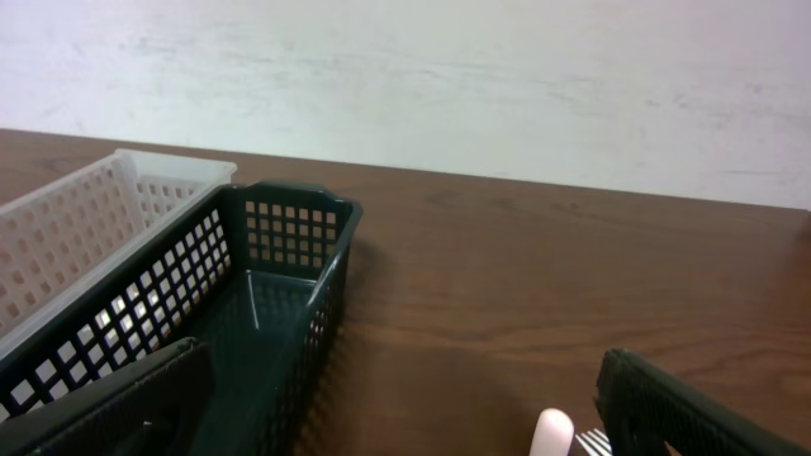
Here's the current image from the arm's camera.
how far left-right is the white bin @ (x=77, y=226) relative to the hand
A. 0.284 m right
B. 0.284 m left
B
Robot, how far forward along the approach axis is the white bin from your fingertips?
A. 0.155 m
B. 0.249 m
B
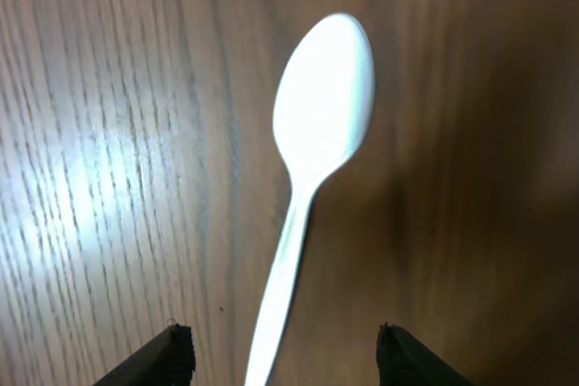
how far left-right is the white plastic utensil relative to the hand
0.019 m right
Robot, how far forward along the approach axis is the white plastic utensil from your fingertips?
A. 0.087 m
B. 0.058 m
A
